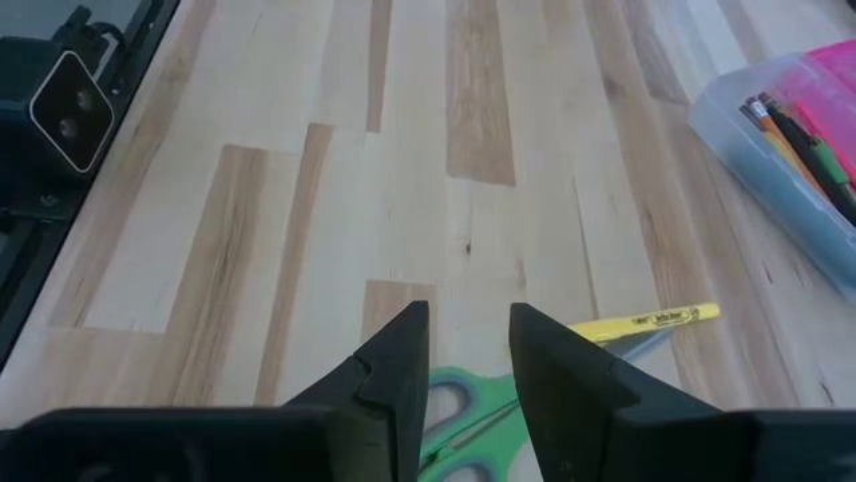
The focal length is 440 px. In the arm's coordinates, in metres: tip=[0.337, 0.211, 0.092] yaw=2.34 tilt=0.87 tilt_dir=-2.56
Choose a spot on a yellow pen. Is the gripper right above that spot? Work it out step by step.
Yellow pen: at (642, 322)
Where the gripper would land: (399, 392)
Gap right in the picture ≈ 0.138 m
Gap up in the picture ≈ 0.043 m
Picture right, in the arm's axes = (cos(yaw), sin(yaw)) = (cos(2.34), sin(2.34)) = (-0.696, 0.718)
Picture up, in the arm's axes = (-sin(yaw), cos(yaw)) = (-0.718, -0.696)
Move = gap right × picture right + gap up × picture up = 0.138 × (-0.696, 0.718) + 0.043 × (-0.718, -0.696) = (-0.127, 0.069) m
New position = tip + move = (0.337, 0.211) + (-0.127, 0.069) = (0.210, 0.280) m
Length of the move = √((-0.127)² + 0.069²) = 0.145 m
Lined up (within 0.02 m)? 0.145 ≥ 0.02, so no
